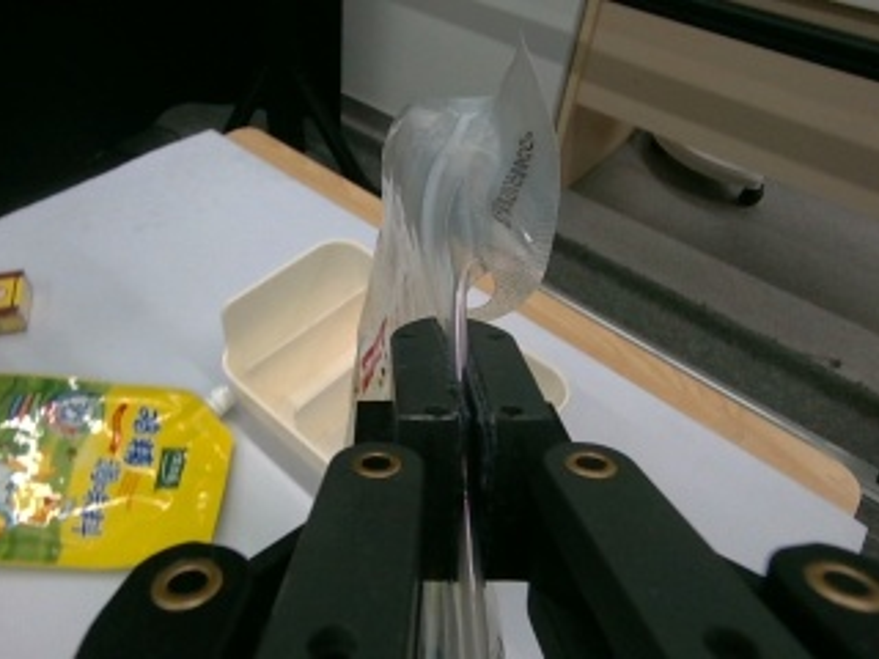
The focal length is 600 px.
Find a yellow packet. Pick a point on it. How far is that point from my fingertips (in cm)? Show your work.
Where the fingertips would meet: pixel (441, 363), depth ≈ 11.2 cm
Yellow packet: pixel (72, 481), depth ≈ 42.3 cm
Ahead = object depth - fingertip depth = 42.3 - 11.2 = 31.1 cm
Right of the fingertips ≈ -23.7 cm
Down from the fingertips ≈ 10.3 cm
Distance = √(ahead² + right² + down²) = √(31.1² + (-23.7)² + 10.3²) = 40.4 cm
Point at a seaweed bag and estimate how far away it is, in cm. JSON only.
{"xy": [462, 245], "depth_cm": 13.0}
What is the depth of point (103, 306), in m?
0.558
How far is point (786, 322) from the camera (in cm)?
145.2
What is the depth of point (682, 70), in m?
1.300
